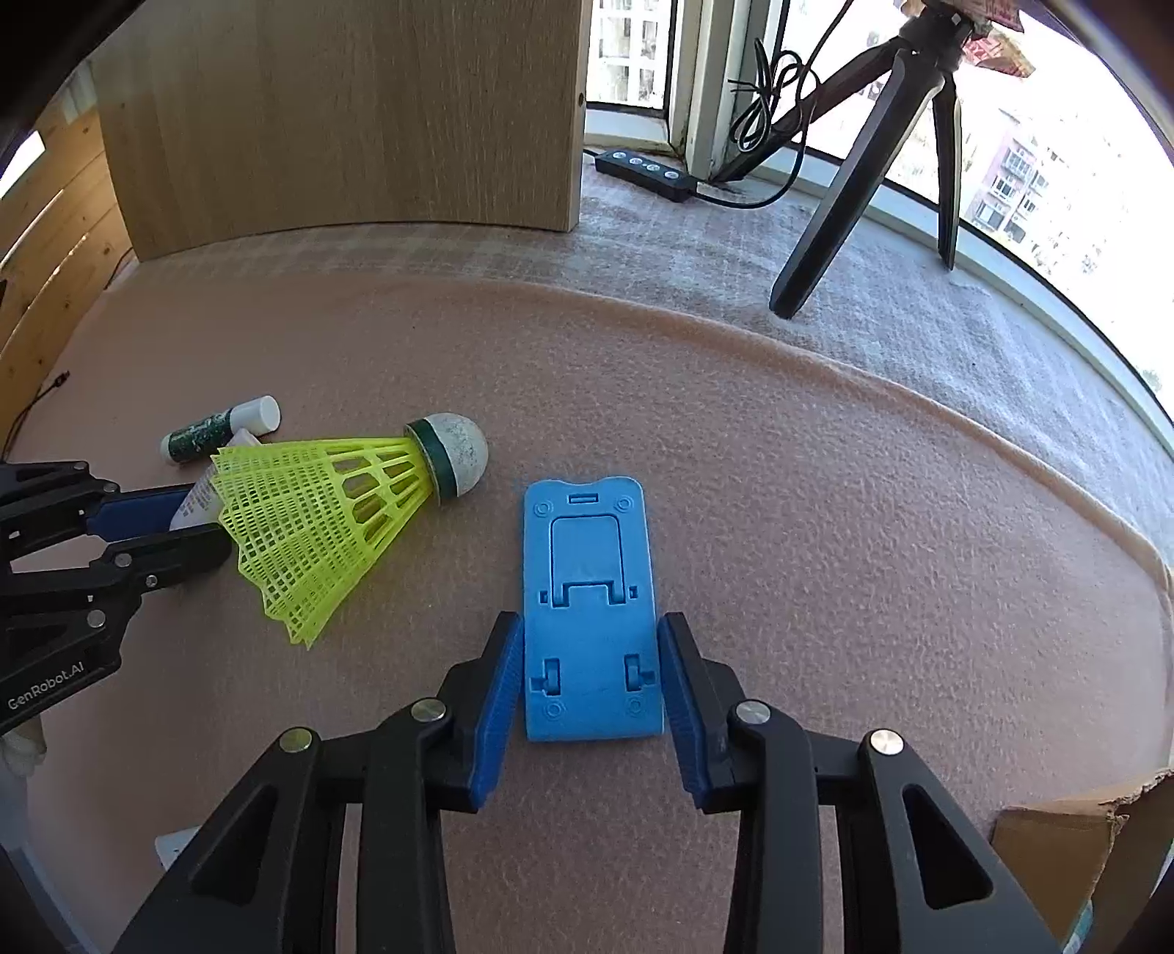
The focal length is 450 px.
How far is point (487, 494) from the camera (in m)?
0.144
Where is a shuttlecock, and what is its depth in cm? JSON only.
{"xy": [330, 514], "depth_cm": 10.0}
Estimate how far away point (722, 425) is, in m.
0.153
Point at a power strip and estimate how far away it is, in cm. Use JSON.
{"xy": [646, 171], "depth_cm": 21.9}
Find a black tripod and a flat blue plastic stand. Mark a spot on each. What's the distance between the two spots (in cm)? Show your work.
Black tripod: pixel (865, 169), depth ≈ 12.4 cm
Flat blue plastic stand: pixel (588, 587), depth ≈ 12.5 cm
Difference across the image ≈ 20.4 cm
Depth difference = 12.5 - 12.4 = 0.1 cm
Total distance = sqrt(difference across the image^2 + depth difference^2) = sqrt(20.4^2 + 0.1^2) = 20.4 cm
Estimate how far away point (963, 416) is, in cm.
15.5
